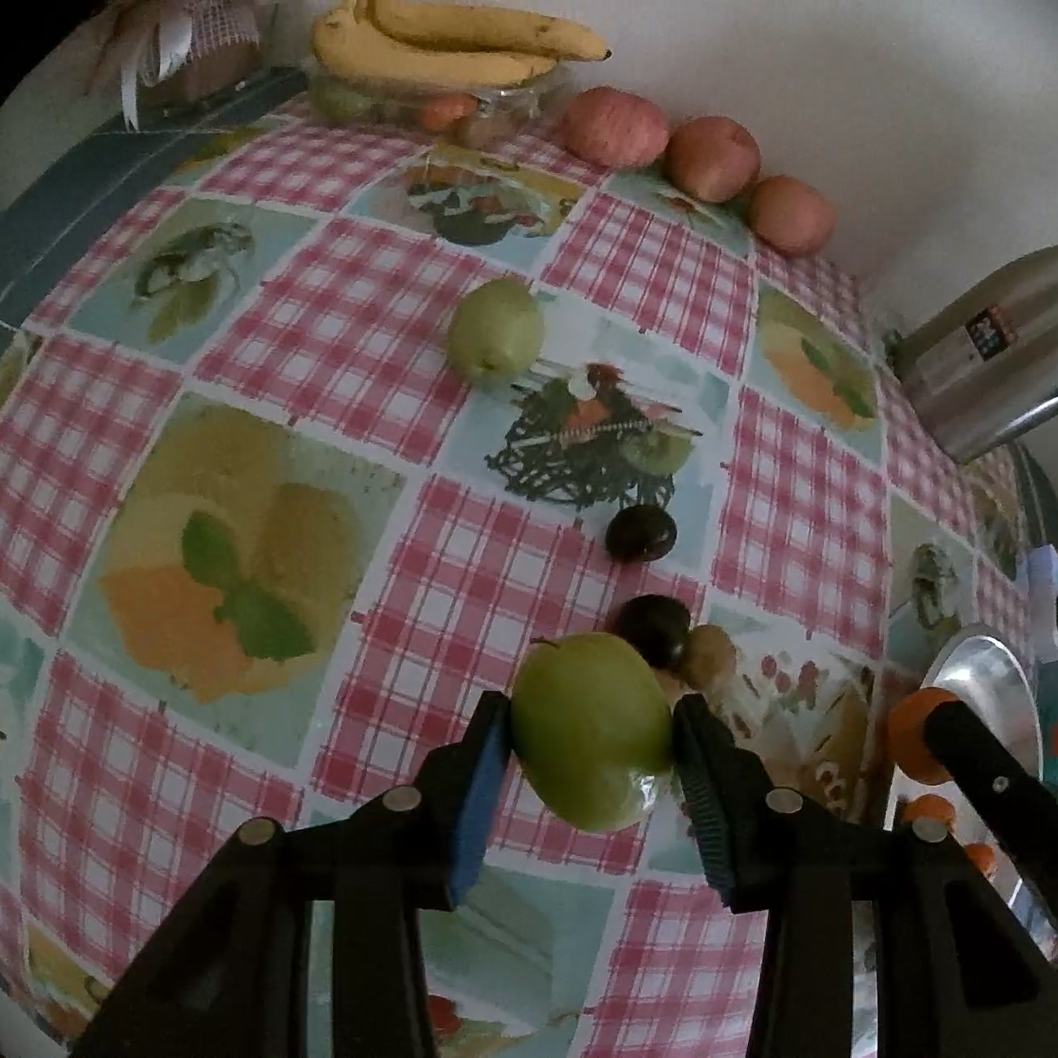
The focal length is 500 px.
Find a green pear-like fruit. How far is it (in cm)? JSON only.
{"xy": [588, 718], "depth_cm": 10.4}
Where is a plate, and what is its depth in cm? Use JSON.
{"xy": [973, 666], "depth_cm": 25.5}
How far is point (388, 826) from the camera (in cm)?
6.8
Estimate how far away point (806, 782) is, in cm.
20.4
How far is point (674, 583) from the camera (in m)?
0.206
